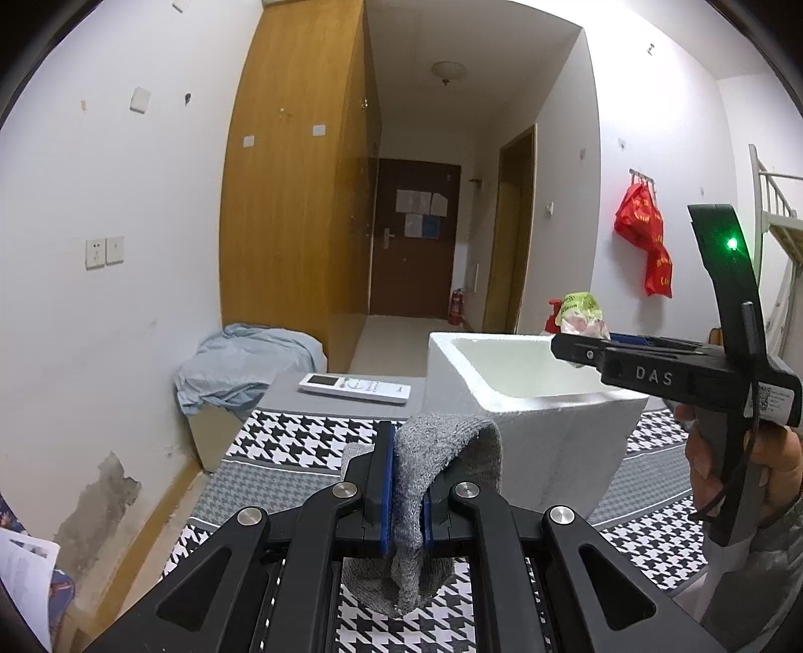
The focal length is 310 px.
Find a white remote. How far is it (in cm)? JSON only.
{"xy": [321, 384], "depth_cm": 52.5}
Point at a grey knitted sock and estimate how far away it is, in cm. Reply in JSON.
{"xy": [397, 583], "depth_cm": 8.0}
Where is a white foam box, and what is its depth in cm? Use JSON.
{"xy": [564, 425], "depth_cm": 20.2}
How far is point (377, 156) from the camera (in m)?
3.10
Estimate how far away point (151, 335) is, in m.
0.86
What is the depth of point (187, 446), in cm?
109.9
